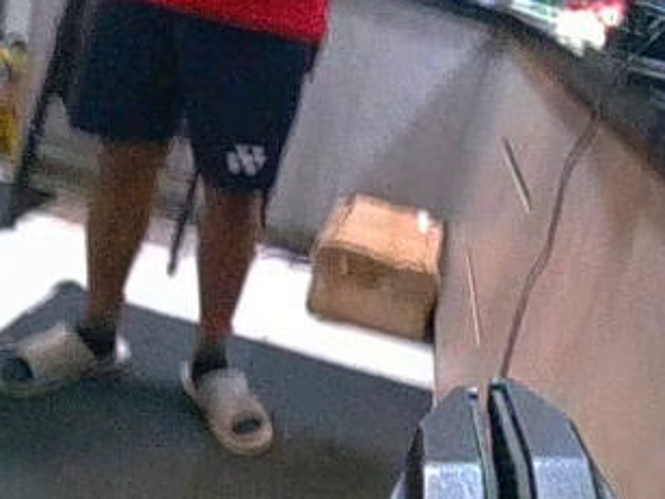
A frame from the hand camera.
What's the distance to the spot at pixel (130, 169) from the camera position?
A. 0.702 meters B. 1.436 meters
B.
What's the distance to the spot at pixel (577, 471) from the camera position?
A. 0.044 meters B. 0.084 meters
B.
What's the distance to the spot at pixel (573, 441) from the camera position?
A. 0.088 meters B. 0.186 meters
A.
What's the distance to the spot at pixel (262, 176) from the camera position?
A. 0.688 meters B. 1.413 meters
B.
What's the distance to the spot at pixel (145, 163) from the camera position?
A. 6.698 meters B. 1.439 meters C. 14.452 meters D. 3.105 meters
B.
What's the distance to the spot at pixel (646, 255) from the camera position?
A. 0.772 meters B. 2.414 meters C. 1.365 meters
A.
